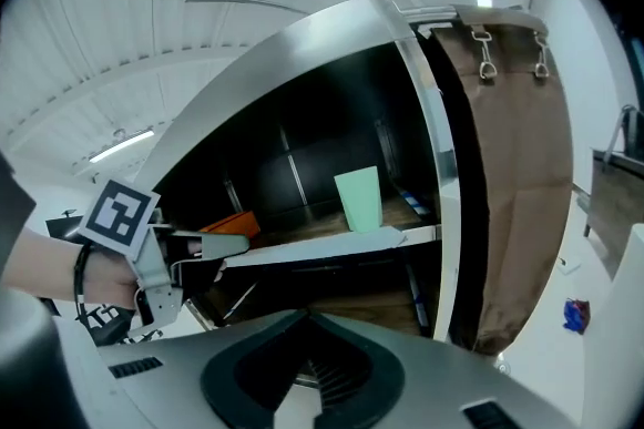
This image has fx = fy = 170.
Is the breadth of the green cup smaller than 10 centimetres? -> yes
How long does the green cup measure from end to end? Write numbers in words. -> nine centimetres
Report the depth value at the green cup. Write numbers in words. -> twenty-three centimetres
